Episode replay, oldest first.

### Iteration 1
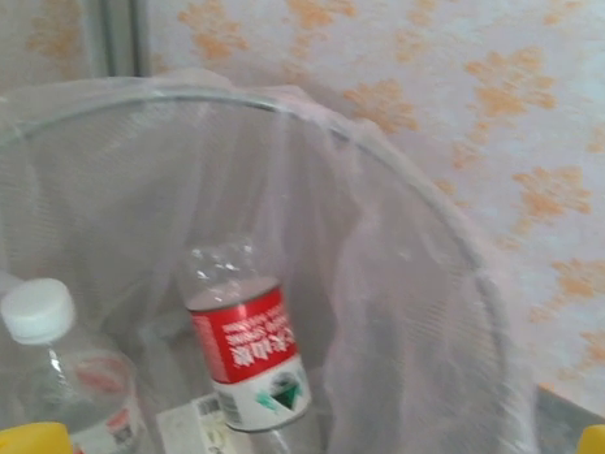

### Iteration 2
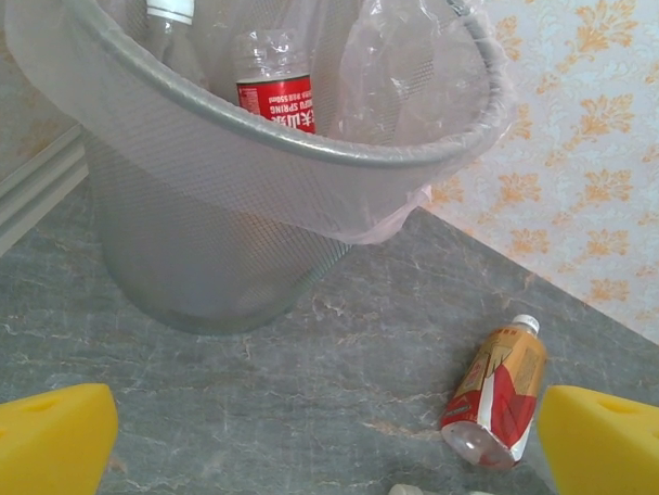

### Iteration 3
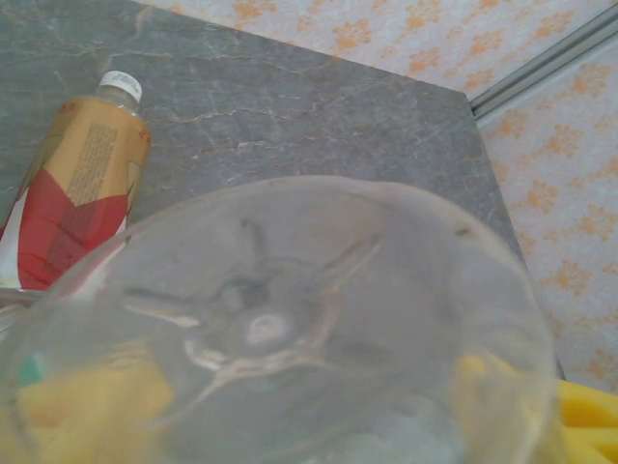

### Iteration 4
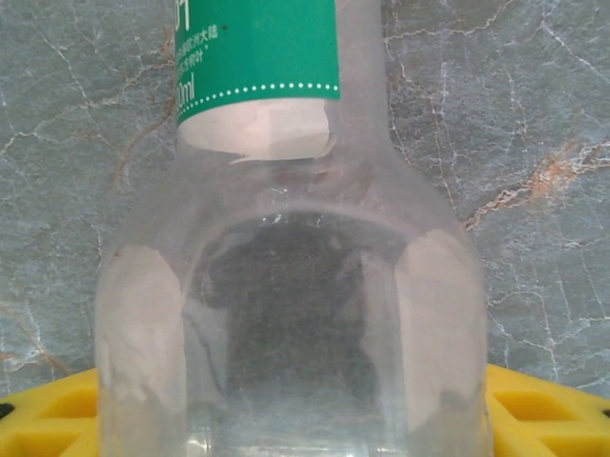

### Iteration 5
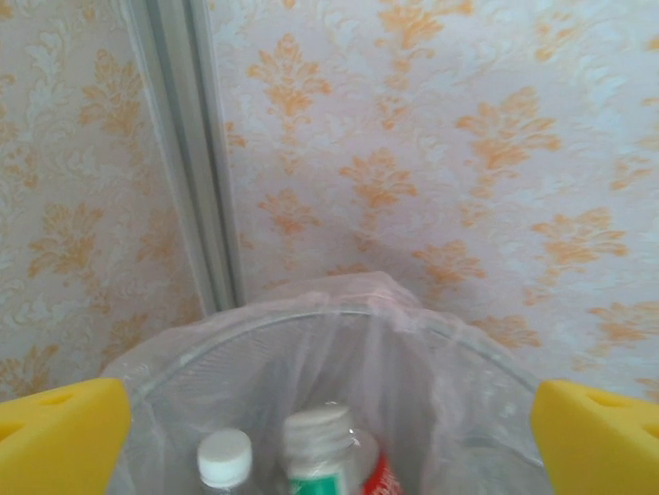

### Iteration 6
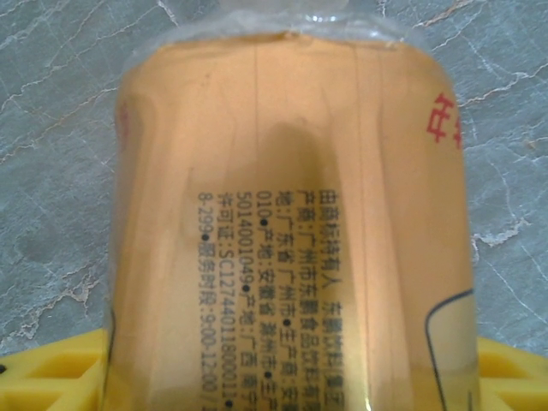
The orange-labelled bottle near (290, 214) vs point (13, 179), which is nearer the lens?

the orange-labelled bottle near (290, 214)

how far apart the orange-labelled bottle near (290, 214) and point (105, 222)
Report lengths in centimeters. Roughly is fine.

8 cm

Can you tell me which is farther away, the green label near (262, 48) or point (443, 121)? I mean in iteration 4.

point (443, 121)

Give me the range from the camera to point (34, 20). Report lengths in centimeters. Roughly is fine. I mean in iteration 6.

12 cm

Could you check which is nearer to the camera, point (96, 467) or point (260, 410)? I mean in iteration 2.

point (96, 467)

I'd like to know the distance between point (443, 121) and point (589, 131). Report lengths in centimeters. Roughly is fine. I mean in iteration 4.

5 cm

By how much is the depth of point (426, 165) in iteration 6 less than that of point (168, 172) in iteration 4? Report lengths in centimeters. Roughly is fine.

4 cm

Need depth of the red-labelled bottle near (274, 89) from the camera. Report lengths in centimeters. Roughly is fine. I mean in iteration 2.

35 cm

